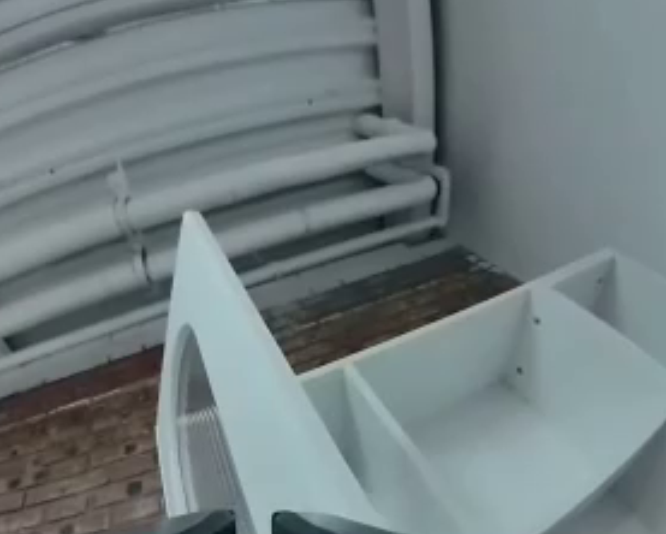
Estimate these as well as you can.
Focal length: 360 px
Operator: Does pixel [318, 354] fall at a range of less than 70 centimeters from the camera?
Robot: Nope.
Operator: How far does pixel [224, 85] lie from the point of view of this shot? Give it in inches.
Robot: 47.5 inches.
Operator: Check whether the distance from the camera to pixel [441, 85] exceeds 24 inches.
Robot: Yep.
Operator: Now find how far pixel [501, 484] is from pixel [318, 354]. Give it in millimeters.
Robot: 563 millimeters.
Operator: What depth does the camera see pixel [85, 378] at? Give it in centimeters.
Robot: 92.9 centimeters.
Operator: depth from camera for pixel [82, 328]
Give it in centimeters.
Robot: 96.0 centimeters.
